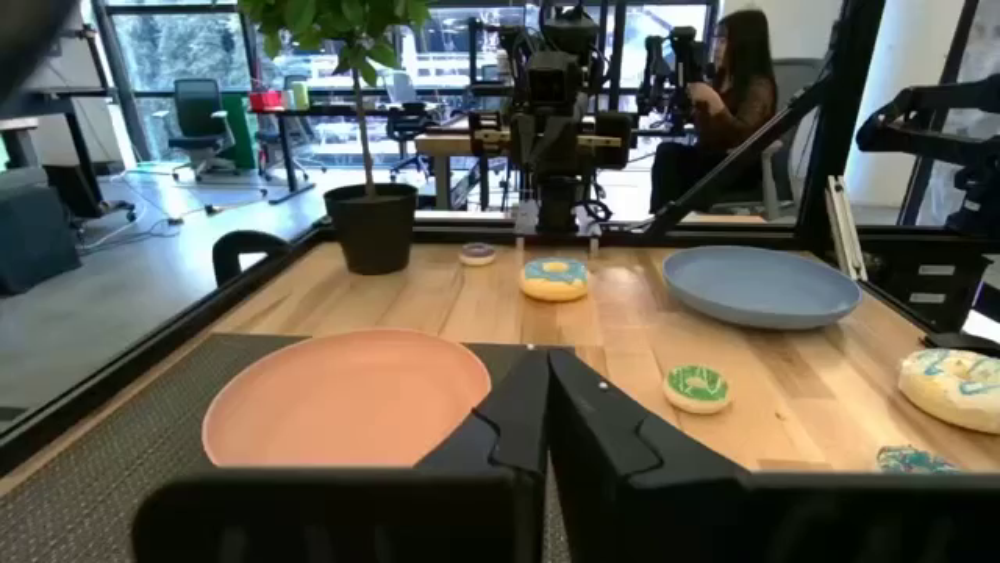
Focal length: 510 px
If the pink plate located at (355, 398) were picked up and set down at the mint-iced donut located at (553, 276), it would have traveled across the image to the right.
Toward the pink plate located at (355, 398), the mint-iced donut must move in the image in this vertical direction: down.
Pushing the mint-iced donut to the pink plate located at (355, 398) moves it, in depth from the camera, closer
